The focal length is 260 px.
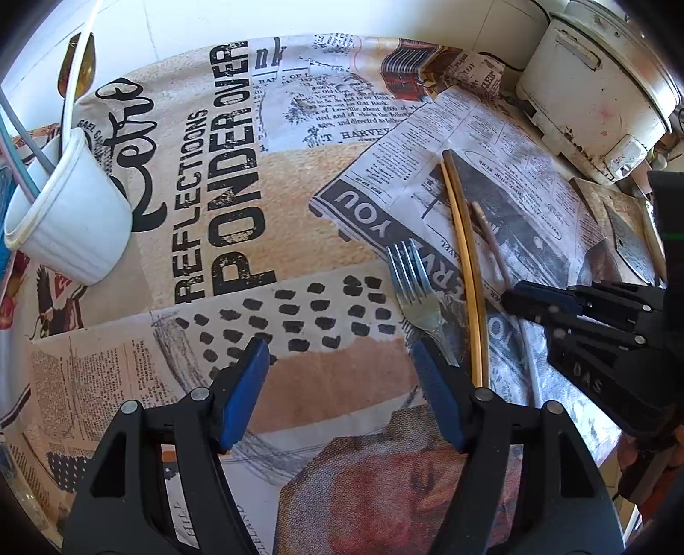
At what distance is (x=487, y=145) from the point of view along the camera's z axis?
23.3 centimetres

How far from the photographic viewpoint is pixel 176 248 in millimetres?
156

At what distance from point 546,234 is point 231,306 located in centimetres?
27.8

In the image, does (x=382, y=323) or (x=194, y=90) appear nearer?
(x=382, y=323)

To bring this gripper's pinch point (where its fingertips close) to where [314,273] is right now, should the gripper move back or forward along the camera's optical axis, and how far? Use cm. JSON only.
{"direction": "forward", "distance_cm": 3.0}

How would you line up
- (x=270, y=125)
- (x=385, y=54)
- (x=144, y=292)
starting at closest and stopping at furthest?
(x=144, y=292), (x=270, y=125), (x=385, y=54)

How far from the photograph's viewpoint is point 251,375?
0.093 m

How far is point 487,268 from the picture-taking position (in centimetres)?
17.7

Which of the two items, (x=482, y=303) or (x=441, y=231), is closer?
(x=482, y=303)

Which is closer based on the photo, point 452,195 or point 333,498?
point 333,498

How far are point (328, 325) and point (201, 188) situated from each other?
5.58 inches

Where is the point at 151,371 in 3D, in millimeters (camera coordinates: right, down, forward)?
(-121, 61, 126)

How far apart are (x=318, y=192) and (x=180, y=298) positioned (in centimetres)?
12.1

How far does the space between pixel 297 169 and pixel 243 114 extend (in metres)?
0.103

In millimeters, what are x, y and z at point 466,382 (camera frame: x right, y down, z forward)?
(44, 39, 81)

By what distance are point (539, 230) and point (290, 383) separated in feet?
0.821

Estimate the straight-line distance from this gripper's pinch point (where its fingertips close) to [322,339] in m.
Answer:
0.021

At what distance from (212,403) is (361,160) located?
196mm

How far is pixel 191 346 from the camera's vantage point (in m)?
0.136

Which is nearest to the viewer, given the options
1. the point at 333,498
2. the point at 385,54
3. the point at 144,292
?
the point at 333,498

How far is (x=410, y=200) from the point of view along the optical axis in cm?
18.9

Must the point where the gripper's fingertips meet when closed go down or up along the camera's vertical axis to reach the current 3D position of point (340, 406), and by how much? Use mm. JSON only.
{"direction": "down", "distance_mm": 39}

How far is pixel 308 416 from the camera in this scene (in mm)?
131

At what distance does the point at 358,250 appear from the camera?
0.170 meters

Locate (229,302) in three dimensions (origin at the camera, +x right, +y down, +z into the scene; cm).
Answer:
(-6.9, 1.7, 14.9)

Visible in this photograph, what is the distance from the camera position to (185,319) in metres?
0.141

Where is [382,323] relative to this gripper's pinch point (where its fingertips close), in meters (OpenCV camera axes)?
(0.024, -0.005, 0.024)
